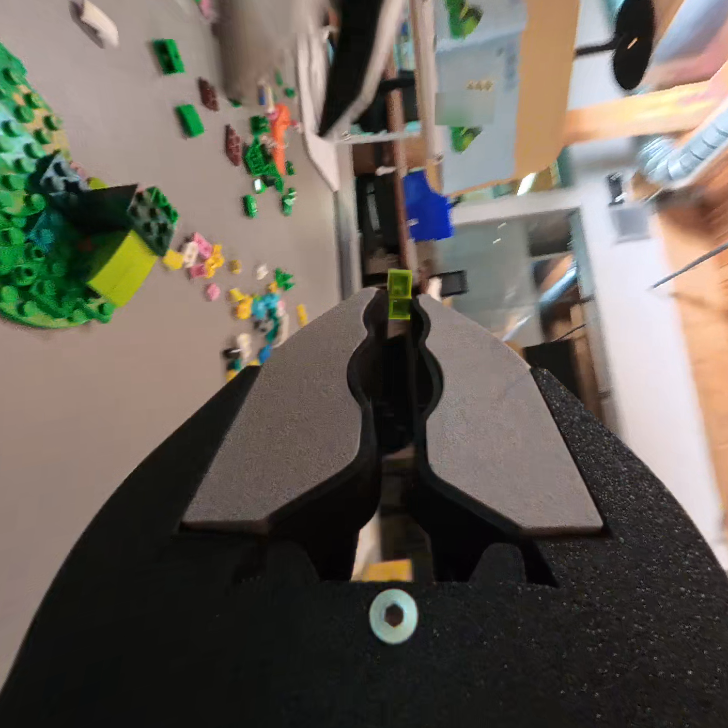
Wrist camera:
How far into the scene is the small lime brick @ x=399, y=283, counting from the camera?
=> From where the picture was taken, the small lime brick @ x=399, y=283 is about 13.8 centimetres away.
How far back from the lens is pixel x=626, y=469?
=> From the viewpoint of this photo, pixel x=626, y=469 is 7.0 centimetres away.
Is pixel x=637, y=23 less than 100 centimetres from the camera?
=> No
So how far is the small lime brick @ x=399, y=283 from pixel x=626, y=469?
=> Measured in 3D, the distance from the small lime brick @ x=399, y=283 to pixel x=626, y=469 is 8.8 centimetres.
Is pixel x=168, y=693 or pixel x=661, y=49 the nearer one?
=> From the camera's viewpoint, the closer of pixel x=168, y=693 and pixel x=661, y=49 is pixel x=168, y=693.
